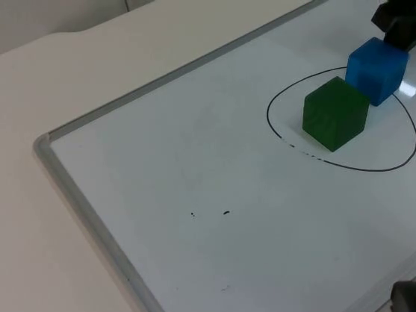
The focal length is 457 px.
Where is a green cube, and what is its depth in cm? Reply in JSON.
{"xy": [335, 114], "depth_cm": 47.0}
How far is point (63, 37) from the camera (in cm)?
68.3
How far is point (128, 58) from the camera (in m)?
0.641
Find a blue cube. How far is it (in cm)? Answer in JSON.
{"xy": [377, 68], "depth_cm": 50.5}
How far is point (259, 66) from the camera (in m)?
0.608
